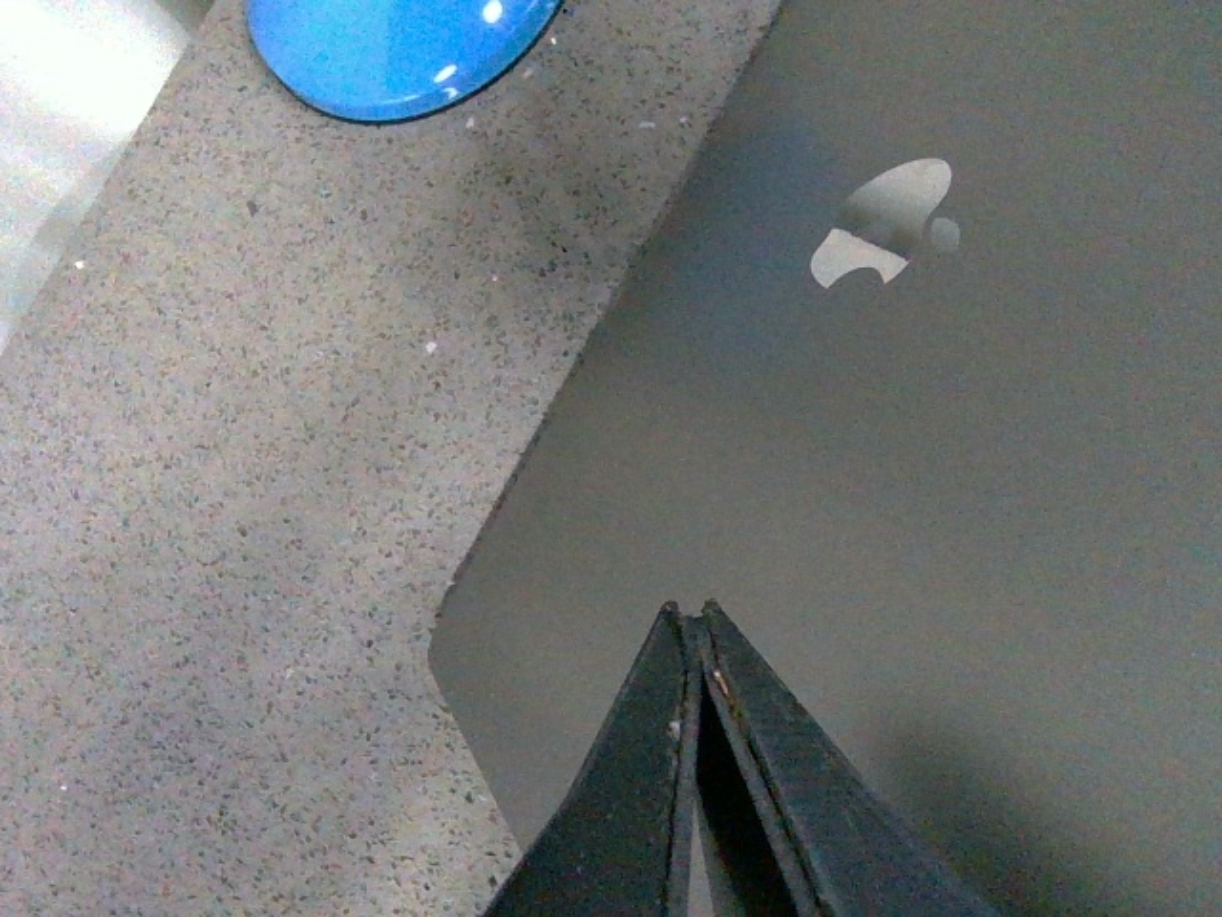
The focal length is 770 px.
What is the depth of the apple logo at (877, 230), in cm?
21.5
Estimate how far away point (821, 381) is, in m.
0.221
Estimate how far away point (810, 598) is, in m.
0.207
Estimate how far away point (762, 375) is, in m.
0.228
